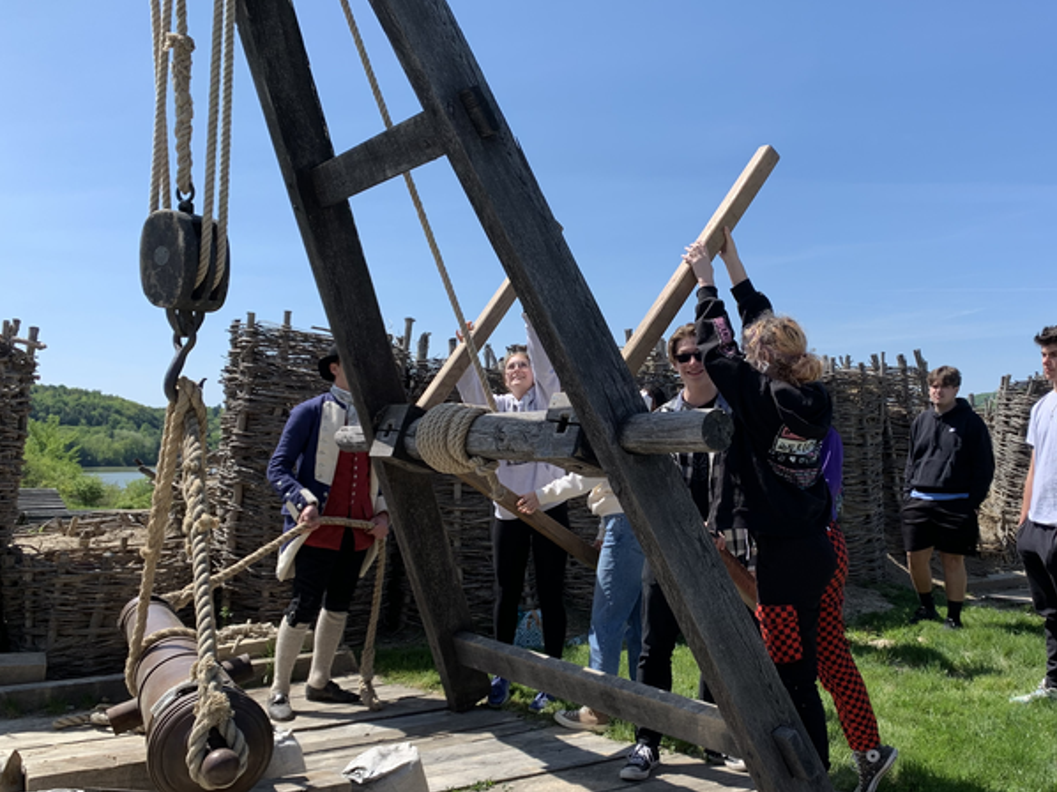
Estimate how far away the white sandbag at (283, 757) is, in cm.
313.7
